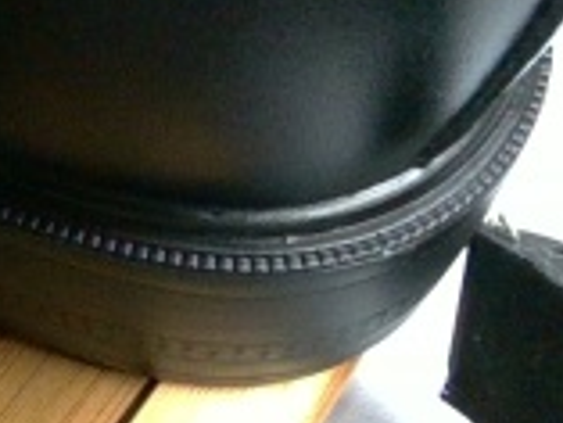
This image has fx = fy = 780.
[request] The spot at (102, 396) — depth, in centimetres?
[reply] 10.3
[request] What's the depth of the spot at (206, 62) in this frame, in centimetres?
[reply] 6.9
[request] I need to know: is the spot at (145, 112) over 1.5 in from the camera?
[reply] Yes
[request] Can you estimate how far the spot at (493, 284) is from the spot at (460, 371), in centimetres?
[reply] 1.2
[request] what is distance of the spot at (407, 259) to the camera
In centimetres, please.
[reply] 8.2
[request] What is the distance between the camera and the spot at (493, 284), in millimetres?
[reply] 92
